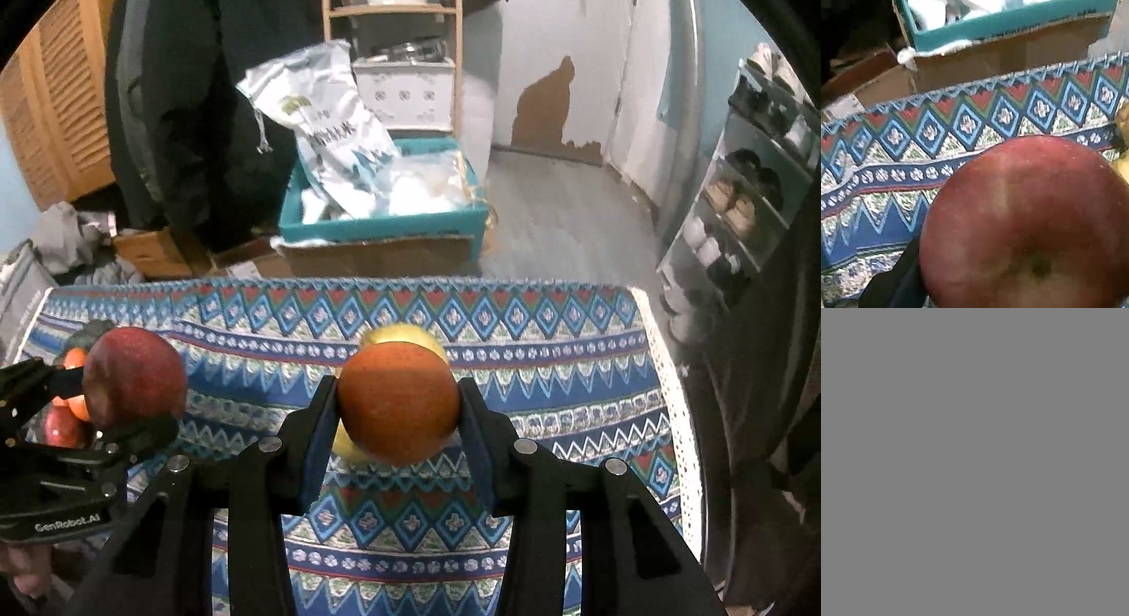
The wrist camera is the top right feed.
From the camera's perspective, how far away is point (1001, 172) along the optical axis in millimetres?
87

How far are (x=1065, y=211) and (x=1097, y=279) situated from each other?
2.1 cm

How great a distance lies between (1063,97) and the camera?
318 millimetres

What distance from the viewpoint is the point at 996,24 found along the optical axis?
451 mm

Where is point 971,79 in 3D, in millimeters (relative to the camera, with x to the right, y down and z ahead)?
(-7, -121, 534)

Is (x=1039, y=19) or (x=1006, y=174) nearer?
(x=1006, y=174)

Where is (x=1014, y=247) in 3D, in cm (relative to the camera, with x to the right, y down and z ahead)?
(1.0, 2.4, 8.1)

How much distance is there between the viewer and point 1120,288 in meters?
0.08

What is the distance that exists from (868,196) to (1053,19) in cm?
37.8

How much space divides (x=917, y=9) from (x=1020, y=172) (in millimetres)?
511

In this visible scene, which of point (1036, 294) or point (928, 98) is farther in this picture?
point (928, 98)

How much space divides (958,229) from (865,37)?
798 millimetres

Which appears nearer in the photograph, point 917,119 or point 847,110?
point 917,119

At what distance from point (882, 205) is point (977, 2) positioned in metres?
0.35

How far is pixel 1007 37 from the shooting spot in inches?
18.75

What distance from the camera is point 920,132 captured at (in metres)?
0.31

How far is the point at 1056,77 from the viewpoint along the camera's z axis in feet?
1.06

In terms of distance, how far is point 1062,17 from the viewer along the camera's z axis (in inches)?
18.71

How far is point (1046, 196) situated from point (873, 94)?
64.9cm

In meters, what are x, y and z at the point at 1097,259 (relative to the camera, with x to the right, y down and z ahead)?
(0.031, 0.028, 0.080)

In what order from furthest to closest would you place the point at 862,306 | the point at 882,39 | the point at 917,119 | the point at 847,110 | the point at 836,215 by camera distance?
the point at 882,39, the point at 847,110, the point at 917,119, the point at 836,215, the point at 862,306

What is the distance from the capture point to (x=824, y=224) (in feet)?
0.94

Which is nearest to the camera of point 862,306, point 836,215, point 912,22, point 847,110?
point 862,306
